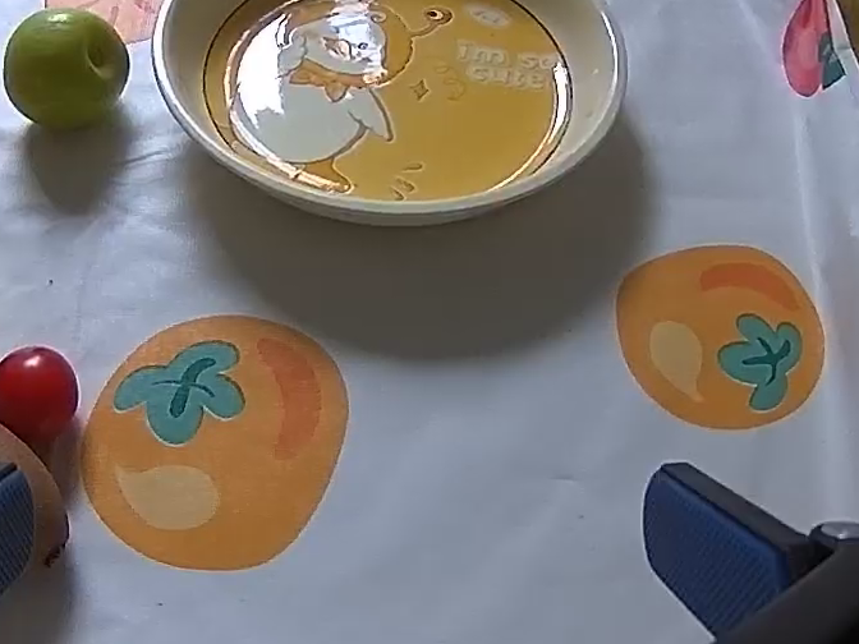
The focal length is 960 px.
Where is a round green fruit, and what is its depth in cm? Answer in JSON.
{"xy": [65, 63], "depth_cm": 37.7}
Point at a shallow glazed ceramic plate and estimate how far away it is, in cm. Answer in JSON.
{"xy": [364, 58], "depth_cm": 42.6}
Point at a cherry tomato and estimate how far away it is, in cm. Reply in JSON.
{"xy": [31, 391], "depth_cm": 30.7}
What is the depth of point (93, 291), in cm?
35.9
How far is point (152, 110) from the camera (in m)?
0.41
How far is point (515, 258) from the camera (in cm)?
36.9
